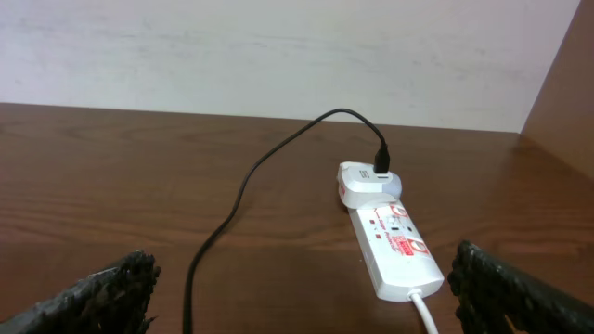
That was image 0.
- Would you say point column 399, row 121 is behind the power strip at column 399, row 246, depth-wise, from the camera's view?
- yes
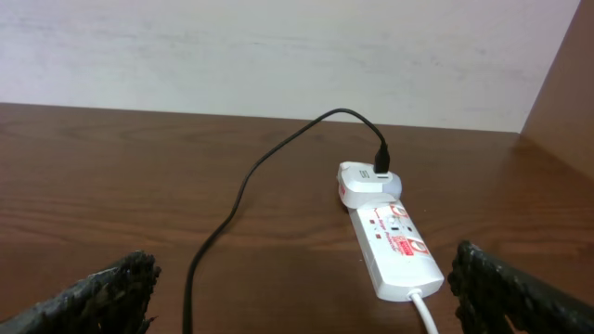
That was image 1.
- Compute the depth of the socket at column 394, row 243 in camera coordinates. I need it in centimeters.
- around 29.8 cm
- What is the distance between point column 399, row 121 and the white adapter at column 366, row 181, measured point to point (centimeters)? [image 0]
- around 35.4 cm
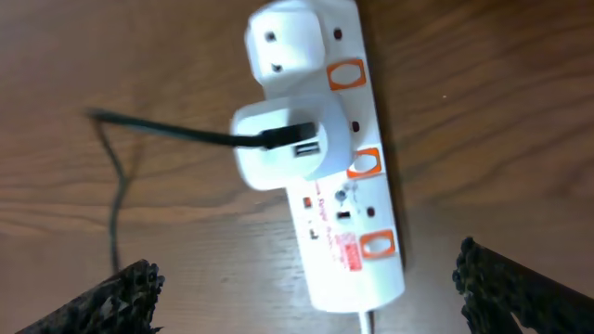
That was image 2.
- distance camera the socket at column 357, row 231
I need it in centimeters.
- around 19.2 cm
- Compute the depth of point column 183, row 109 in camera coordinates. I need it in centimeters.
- around 24.3 cm
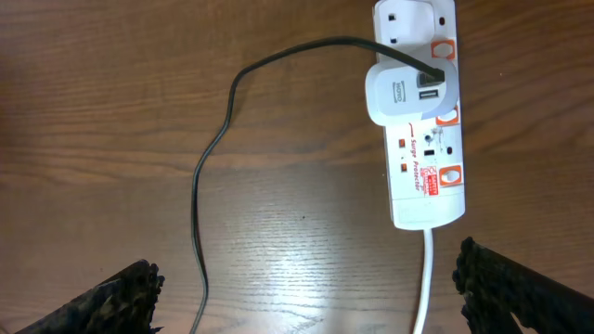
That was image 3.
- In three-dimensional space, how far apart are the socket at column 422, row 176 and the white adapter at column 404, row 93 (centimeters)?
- around 8.2 cm
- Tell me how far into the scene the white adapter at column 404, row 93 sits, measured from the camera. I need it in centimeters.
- around 22.7 cm
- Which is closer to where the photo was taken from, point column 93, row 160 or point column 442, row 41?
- point column 442, row 41
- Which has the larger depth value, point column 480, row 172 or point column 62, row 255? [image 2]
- point column 62, row 255
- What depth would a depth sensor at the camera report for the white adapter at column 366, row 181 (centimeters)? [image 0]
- around 34.1 cm
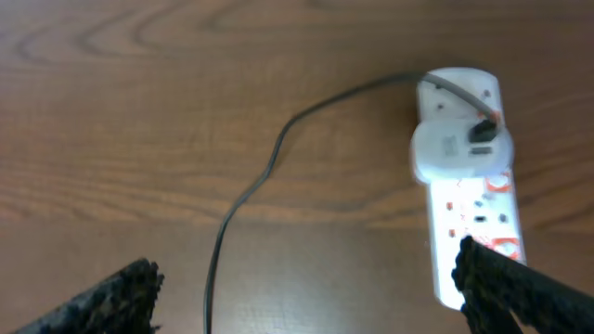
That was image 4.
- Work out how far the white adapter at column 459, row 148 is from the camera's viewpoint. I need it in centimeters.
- around 22.7 cm
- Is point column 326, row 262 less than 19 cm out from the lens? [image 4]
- no
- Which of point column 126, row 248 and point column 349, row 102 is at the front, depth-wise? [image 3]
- point column 349, row 102
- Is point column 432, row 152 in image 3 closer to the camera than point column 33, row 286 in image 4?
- yes
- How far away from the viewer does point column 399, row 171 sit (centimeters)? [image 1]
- around 47.4 cm
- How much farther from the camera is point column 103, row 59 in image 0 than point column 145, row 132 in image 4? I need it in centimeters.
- 17.4 cm
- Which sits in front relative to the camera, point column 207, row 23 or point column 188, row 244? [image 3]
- point column 207, row 23
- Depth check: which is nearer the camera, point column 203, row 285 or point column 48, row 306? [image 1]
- point column 48, row 306
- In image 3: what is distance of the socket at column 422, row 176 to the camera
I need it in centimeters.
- around 26.7 cm
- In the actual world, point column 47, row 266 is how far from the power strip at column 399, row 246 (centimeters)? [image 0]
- around 33.5 cm
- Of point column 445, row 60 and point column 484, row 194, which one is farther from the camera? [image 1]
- point column 445, row 60
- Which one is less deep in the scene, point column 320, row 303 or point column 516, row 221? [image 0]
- point column 320, row 303
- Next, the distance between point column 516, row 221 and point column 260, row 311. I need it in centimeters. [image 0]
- around 34.9 cm
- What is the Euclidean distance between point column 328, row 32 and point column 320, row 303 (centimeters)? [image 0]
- around 45.8 cm
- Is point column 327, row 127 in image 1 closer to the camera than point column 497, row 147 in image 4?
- no
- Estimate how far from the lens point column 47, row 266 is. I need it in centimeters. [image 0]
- around 27.9 cm
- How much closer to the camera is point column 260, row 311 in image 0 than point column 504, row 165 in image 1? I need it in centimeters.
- 26.1 cm
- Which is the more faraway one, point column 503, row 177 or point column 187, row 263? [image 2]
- point column 187, row 263
